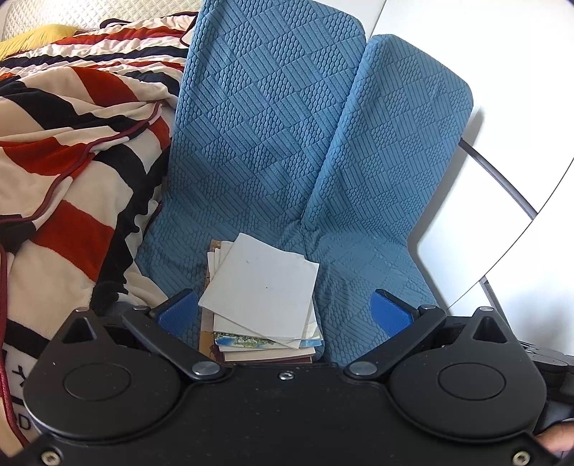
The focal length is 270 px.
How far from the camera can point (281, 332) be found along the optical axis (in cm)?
41.0

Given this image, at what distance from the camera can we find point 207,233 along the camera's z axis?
1.903 feet

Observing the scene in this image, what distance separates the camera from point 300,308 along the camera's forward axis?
1.509ft

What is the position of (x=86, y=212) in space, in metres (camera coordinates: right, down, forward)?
(-0.291, -0.020, 0.313)

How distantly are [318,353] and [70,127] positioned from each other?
640mm

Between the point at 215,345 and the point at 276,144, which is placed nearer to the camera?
the point at 215,345

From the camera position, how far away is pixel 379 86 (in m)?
0.504

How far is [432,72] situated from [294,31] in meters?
0.337

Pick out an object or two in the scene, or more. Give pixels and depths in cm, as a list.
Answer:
- blanket (72, 172): 31.7 cm

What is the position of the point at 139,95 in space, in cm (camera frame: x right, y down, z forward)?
(-36.5, -32.7, 54.0)

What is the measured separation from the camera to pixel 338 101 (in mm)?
537

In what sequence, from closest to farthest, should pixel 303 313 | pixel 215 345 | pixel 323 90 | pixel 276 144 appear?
pixel 215 345 < pixel 303 313 < pixel 323 90 < pixel 276 144

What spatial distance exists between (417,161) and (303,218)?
345 mm

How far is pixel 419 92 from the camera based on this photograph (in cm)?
52.1

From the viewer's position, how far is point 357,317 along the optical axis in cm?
53.3

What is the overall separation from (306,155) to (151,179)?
363 mm

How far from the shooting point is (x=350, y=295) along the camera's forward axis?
0.576 metres

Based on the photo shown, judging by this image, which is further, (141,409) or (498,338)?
(498,338)
